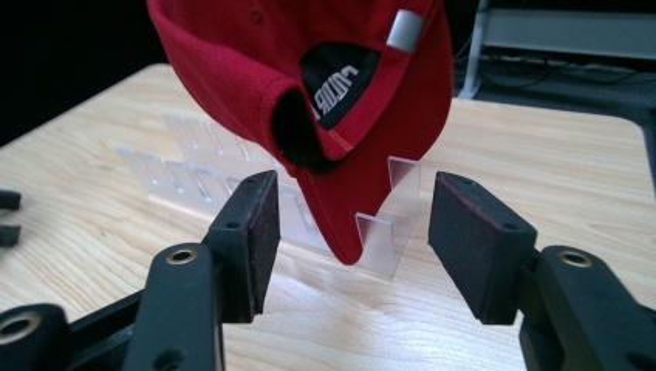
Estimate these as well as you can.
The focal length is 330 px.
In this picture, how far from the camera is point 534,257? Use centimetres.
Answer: 7.2 centimetres
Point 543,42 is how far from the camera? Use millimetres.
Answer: 1363 millimetres
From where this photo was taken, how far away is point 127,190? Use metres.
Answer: 0.389 metres
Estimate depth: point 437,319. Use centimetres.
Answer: 23.2 centimetres
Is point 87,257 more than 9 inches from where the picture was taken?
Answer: yes
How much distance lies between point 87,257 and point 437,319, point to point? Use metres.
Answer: 0.323 metres
